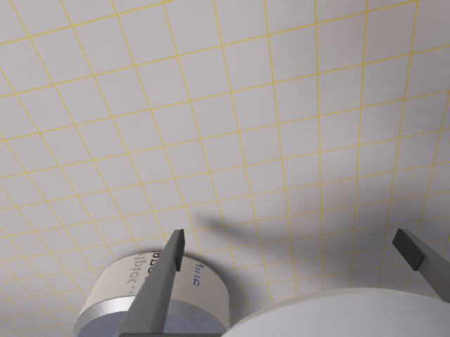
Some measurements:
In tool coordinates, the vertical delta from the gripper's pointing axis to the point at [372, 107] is 5.6cm up.
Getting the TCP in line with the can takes 4.9cm to the left and 3.1cm down.
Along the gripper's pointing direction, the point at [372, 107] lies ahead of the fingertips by 1.7cm.
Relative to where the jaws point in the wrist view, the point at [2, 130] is 4.6cm up.
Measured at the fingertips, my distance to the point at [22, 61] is 13.3cm.
